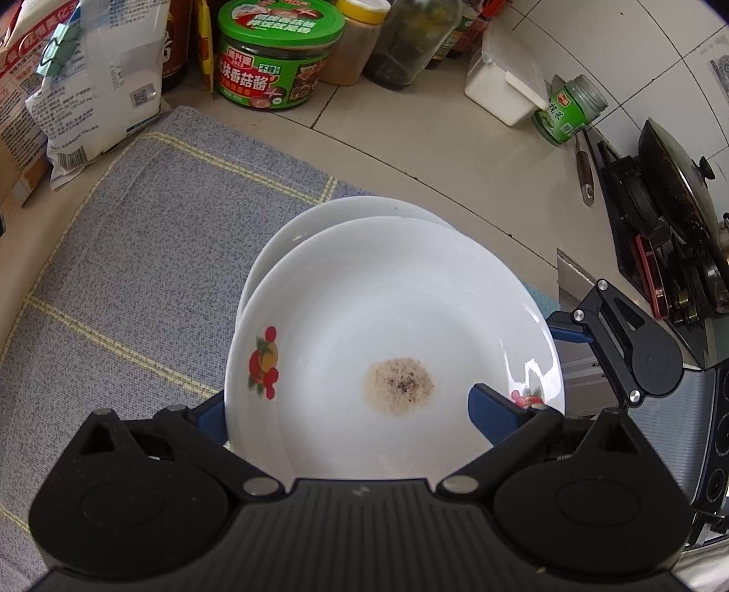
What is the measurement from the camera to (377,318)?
0.179 m

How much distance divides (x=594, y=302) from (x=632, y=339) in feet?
0.125

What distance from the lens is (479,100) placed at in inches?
14.72

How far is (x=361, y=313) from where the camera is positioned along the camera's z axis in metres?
0.175

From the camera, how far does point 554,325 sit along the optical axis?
0.639ft

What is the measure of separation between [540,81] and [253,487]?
535mm

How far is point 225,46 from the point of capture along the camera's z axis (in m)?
0.187

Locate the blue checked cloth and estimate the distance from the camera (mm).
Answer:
(136,273), 174 mm

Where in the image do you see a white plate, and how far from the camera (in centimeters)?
[392, 328], 18.3 centimeters

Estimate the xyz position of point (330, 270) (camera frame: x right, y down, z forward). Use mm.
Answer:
(-14, -16, 158)

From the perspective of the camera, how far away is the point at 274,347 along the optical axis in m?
0.146

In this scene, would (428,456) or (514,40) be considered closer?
(428,456)

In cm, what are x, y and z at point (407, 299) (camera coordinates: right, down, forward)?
(2.5, -0.2, 18.3)

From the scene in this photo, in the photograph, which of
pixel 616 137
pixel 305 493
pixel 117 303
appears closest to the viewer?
pixel 305 493

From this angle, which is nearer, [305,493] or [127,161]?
[305,493]

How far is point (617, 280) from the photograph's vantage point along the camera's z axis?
40.7 centimetres

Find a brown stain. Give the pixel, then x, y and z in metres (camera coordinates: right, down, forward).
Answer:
[398,386], at (0.020, 0.045, 0.181)

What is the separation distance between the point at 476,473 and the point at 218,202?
8.42 inches

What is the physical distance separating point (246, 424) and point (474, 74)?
458 mm

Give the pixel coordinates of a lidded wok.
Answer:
(674, 182)

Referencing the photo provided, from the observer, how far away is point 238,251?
8.02 inches
